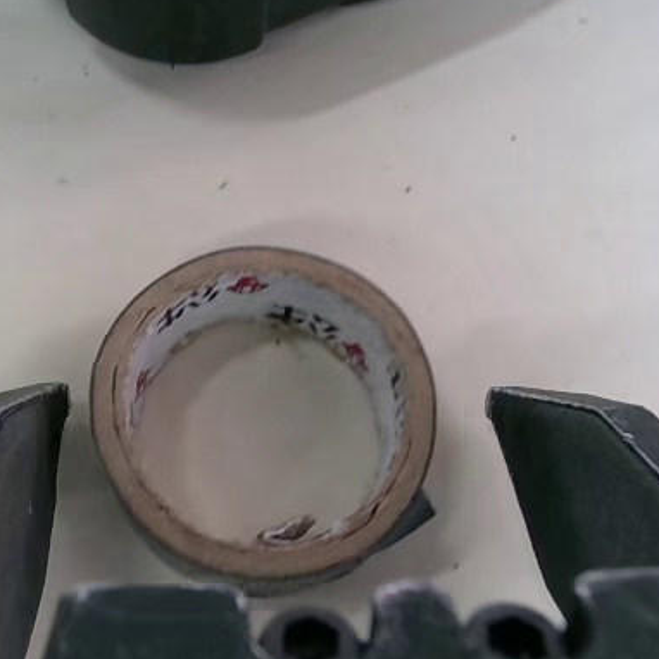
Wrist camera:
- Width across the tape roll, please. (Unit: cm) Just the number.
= 4.8
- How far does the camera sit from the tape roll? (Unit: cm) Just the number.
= 10.9
